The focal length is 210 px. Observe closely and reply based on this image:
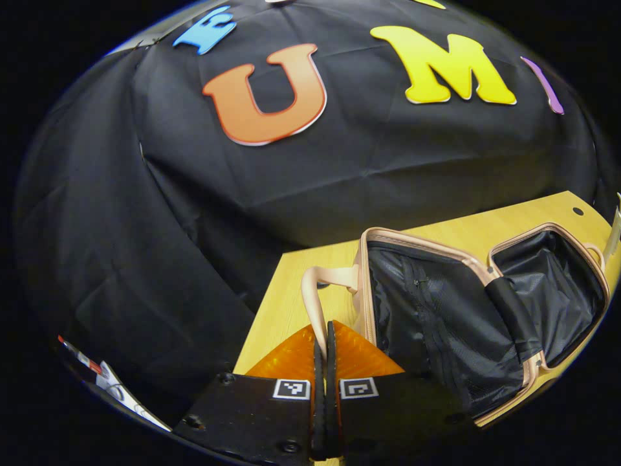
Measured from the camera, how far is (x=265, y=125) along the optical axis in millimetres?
387

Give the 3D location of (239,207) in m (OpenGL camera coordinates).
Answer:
(-0.183, 0.074, -0.498)

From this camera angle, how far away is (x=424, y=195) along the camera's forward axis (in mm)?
416

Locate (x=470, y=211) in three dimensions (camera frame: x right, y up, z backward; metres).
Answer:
(0.414, 0.067, -0.412)

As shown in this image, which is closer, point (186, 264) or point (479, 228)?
point (479, 228)

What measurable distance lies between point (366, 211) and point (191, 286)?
49.8cm

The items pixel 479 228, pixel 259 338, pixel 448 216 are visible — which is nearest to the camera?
pixel 259 338

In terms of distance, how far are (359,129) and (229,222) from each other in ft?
1.34

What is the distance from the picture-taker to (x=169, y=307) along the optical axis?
16.05 inches

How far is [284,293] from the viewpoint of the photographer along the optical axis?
0.42 meters

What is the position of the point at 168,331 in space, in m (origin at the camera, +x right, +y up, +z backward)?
(-0.391, -0.295, -0.391)

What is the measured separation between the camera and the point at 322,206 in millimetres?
473

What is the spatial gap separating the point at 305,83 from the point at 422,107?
0.25 meters

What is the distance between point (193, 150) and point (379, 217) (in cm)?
49.3

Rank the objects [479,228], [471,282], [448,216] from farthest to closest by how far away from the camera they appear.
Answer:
[448,216]
[479,228]
[471,282]

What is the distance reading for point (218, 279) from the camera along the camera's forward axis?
0.52 metres

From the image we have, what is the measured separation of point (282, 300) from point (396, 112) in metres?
0.50

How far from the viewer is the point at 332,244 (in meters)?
0.53

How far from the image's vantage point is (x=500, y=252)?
0.778 feet

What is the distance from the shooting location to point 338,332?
0.12 meters

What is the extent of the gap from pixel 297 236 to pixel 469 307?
0.43 metres

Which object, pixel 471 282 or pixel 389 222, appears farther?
pixel 389 222
